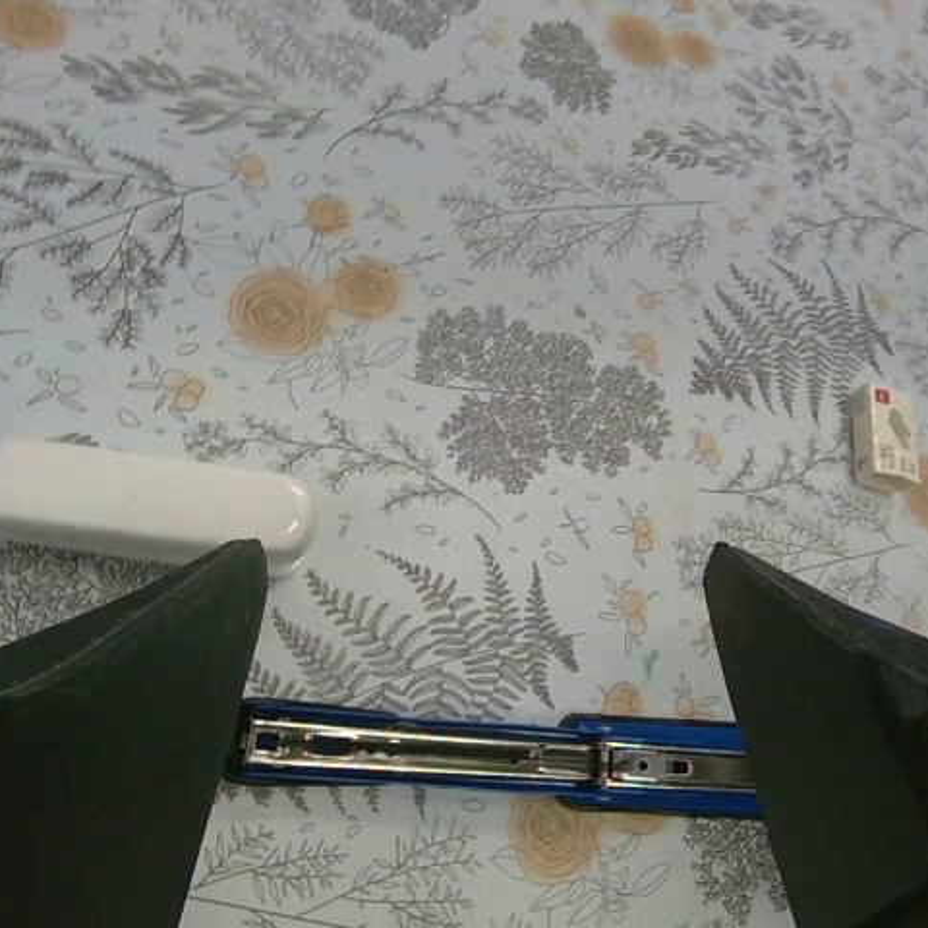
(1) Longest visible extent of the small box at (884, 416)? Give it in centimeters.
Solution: ~5.7 cm.
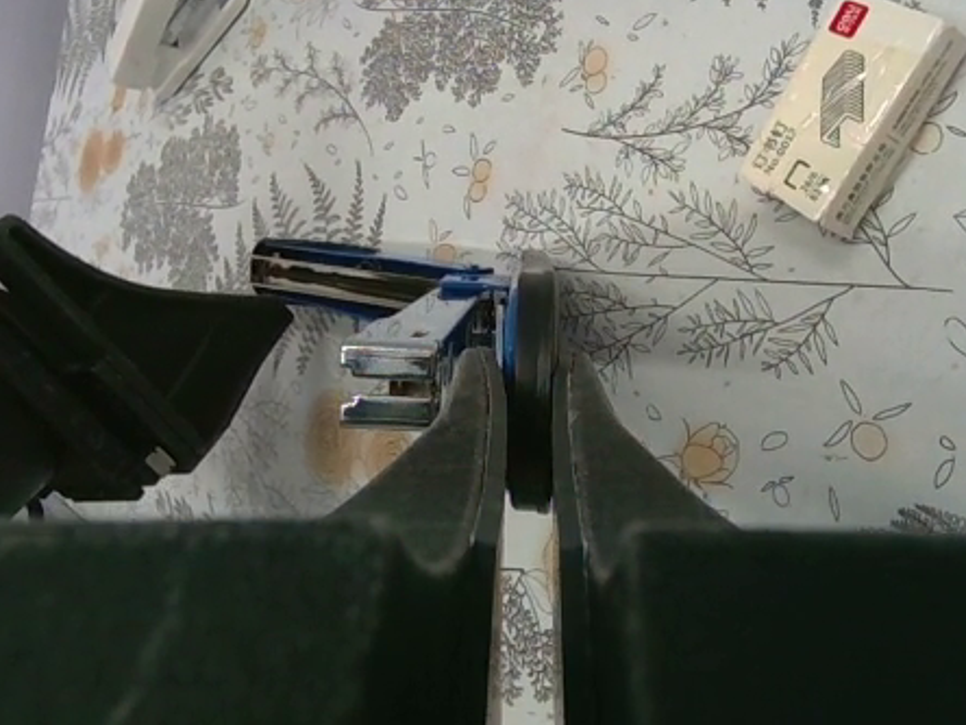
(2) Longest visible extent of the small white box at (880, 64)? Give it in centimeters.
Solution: ~5.3 cm.
